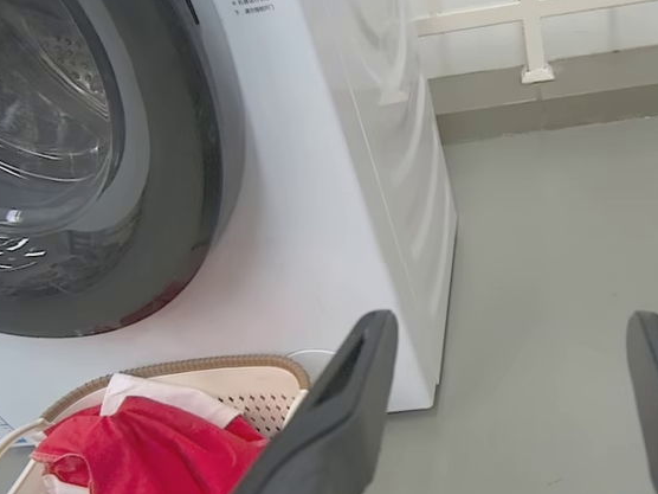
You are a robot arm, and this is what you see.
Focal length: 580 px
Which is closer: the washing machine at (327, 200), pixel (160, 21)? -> Pixel (160, 21)
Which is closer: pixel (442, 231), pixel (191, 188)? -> Pixel (191, 188)
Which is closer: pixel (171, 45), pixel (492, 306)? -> Pixel (171, 45)
